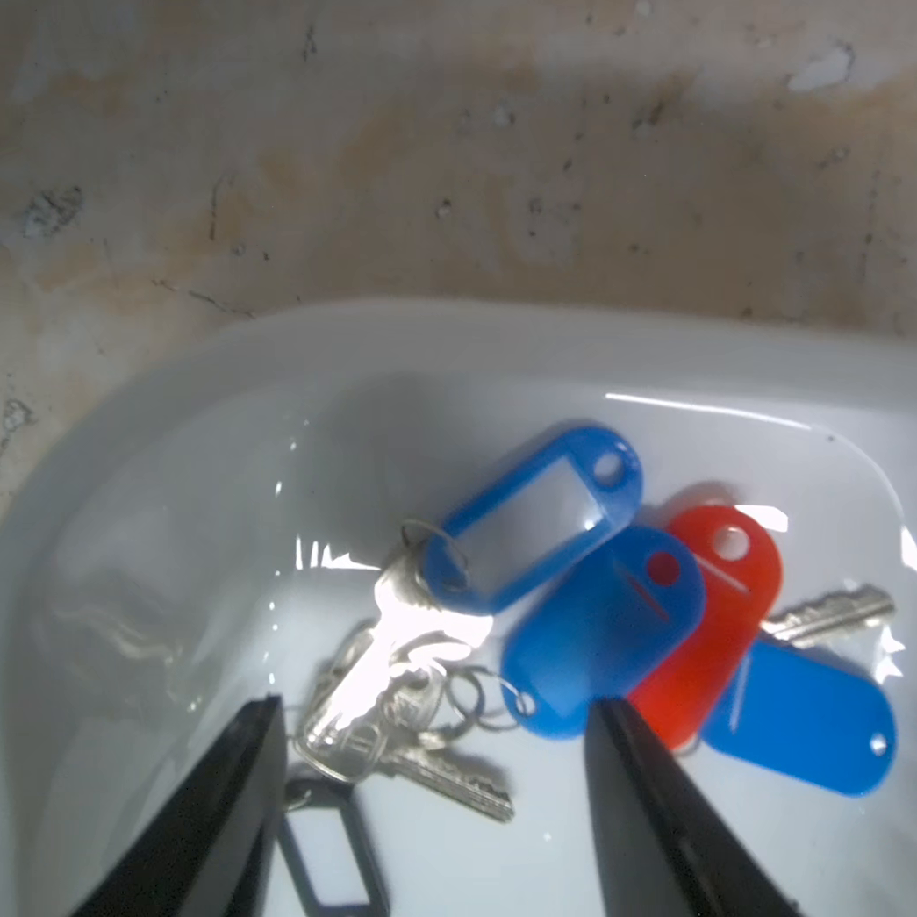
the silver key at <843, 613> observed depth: 12.1 centimeters.
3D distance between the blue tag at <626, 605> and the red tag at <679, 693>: 1.8 centimeters.
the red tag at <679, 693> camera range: 11.0 centimeters.
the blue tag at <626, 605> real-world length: 4.6 centimeters.
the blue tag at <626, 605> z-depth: 11.0 centimeters.
